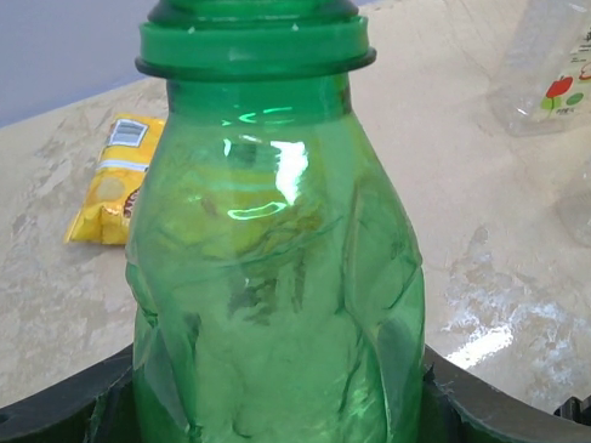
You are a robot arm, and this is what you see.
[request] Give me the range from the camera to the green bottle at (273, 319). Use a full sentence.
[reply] In camera coordinates, the green bottle at (273, 319) has a depth of 2.8 inches.
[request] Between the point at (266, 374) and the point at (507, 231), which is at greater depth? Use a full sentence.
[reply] Ranking the point at (266, 374) and the point at (507, 231) by depth, the farther comes out as the point at (507, 231).
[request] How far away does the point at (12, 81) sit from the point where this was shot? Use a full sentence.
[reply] The photo places the point at (12, 81) at a depth of 20.8 inches.
